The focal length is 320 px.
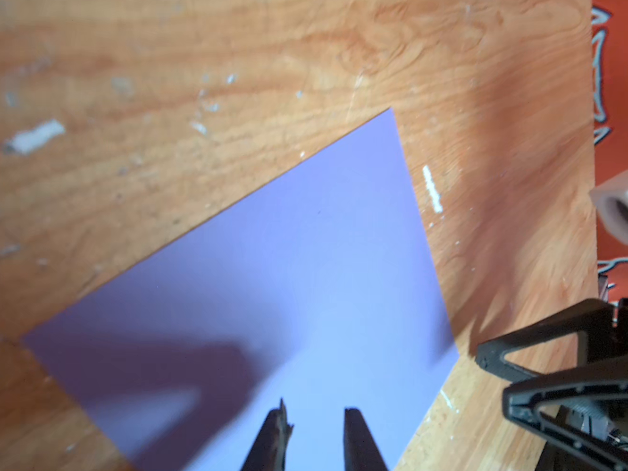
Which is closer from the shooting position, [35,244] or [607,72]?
[35,244]

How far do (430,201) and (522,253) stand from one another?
0.486 ft

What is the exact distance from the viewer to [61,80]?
2.83 inches

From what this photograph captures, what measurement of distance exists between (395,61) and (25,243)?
0.491 ft

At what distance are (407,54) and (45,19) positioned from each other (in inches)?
5.46

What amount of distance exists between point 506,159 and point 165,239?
0.793 feet

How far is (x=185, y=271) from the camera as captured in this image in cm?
9.0

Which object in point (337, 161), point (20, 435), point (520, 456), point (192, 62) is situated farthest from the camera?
point (520, 456)

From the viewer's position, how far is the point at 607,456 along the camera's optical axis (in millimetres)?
157

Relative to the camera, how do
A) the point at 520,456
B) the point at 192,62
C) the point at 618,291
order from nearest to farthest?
1. the point at 192,62
2. the point at 520,456
3. the point at 618,291

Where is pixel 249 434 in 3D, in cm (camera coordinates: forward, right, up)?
(10.5, -2.2, -6.3)

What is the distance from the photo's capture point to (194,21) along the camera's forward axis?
0.09 meters

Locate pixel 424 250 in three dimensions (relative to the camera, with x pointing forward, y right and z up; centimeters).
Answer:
(17.0, 5.9, -0.8)

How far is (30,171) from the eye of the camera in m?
0.07

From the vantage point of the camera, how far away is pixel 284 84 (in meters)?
0.11

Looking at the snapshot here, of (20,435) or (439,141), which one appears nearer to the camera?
(20,435)

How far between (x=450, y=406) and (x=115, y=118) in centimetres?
21.7

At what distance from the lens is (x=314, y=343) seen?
0.12m

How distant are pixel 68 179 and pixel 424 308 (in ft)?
0.53

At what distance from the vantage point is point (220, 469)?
98 millimetres

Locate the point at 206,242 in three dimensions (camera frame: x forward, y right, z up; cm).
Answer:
(9.4, -3.2, -0.2)

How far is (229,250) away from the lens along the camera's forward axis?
0.323ft
